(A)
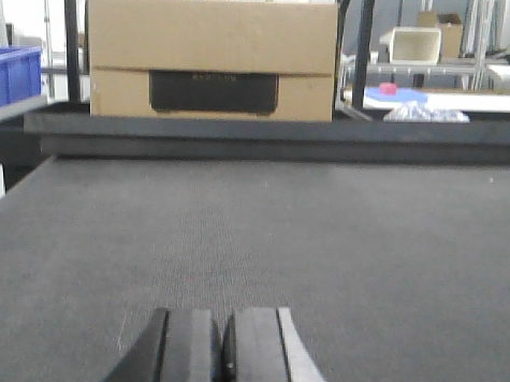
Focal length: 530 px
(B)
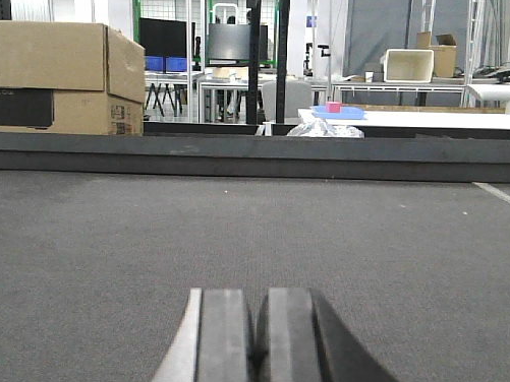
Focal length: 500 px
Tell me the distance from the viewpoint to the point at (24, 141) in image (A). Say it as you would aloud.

one thousand two hundred sixty-three millimetres

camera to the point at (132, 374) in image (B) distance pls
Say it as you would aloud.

three hundred ninety-three millimetres

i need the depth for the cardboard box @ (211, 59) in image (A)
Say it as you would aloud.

nine hundred fifty-three millimetres

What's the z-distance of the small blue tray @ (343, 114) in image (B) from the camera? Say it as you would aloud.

two thousand one hundred eighty-five millimetres

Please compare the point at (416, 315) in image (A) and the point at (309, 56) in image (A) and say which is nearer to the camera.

the point at (416, 315) in image (A)

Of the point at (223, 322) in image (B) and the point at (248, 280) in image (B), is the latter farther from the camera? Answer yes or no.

yes

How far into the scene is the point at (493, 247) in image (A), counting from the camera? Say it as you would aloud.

six hundred forty-seven millimetres

